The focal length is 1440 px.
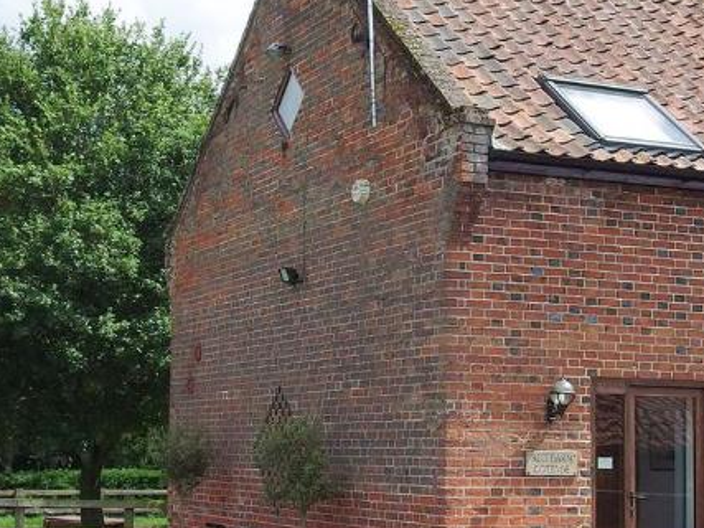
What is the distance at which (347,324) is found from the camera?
13864 mm

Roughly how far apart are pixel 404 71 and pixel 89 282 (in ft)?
39.9

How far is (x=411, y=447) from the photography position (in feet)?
40.9

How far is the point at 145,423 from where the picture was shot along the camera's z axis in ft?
85.4

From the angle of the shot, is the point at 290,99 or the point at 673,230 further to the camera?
the point at 290,99

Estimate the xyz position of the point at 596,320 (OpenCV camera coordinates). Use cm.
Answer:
(211, 49, 1258)

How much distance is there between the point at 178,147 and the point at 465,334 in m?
14.6

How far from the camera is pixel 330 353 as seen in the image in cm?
1420

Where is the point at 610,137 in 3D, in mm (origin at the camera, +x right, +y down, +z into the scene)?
(2315, -1130, 12889)

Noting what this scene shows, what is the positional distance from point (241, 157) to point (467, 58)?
408 cm

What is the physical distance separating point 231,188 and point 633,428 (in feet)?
20.5

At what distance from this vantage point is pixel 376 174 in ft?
43.9

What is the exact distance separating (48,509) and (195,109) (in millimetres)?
9318

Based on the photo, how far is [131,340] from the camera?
945 inches

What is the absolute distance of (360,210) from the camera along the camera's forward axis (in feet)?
45.0

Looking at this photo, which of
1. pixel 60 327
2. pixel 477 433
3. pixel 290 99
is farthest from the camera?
pixel 60 327

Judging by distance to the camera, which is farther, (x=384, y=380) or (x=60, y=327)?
(x=60, y=327)

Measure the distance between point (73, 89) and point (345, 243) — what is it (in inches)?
527

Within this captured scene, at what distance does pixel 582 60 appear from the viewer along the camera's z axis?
47.7 ft

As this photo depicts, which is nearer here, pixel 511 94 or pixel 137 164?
pixel 511 94

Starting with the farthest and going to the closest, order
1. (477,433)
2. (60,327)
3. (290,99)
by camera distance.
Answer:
(60,327), (290,99), (477,433)

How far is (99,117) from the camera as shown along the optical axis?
85.7ft

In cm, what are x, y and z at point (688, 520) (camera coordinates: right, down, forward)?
(300, 228, 1316)
